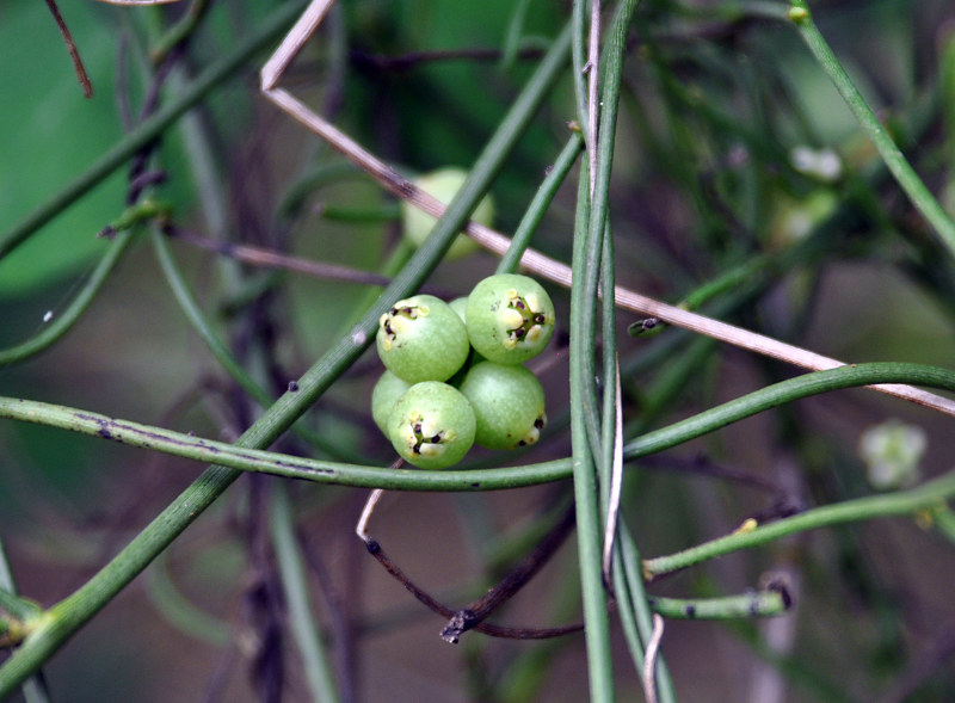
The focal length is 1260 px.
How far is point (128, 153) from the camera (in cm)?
10.5
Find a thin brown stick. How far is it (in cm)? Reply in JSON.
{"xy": [488, 598], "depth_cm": 8.1}
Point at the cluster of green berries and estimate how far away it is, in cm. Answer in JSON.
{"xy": [462, 371], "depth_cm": 8.4}
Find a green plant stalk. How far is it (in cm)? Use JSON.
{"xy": [608, 375], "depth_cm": 7.9}
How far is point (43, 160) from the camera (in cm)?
13.8
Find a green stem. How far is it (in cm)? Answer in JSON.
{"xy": [585, 461], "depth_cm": 7.7}
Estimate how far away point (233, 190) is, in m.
0.142
